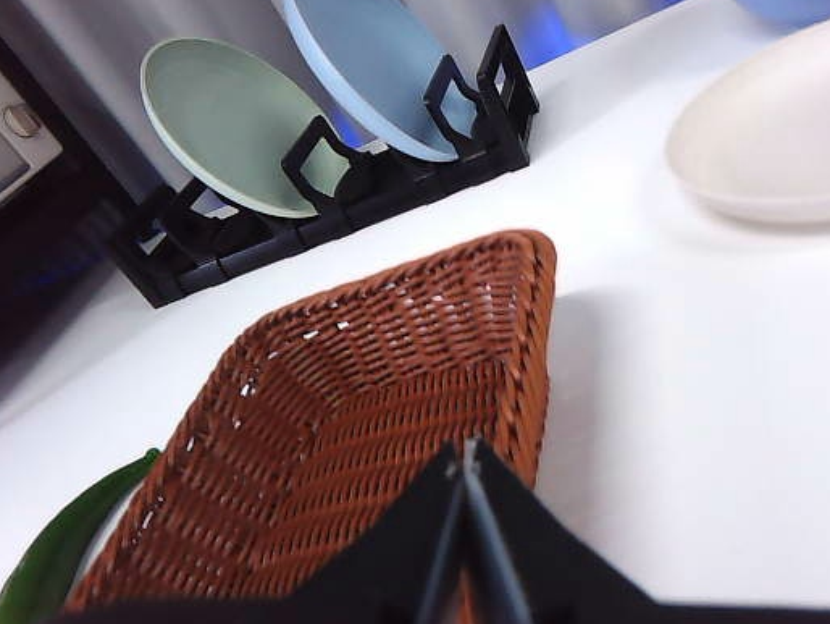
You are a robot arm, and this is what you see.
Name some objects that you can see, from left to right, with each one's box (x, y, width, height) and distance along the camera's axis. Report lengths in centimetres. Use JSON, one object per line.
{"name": "brown wicker basket", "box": [68, 231, 487, 380], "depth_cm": 41.4}
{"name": "black dish rack", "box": [110, 26, 429, 281], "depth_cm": 72.5}
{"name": "green plate", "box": [140, 37, 207, 181], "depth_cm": 65.0}

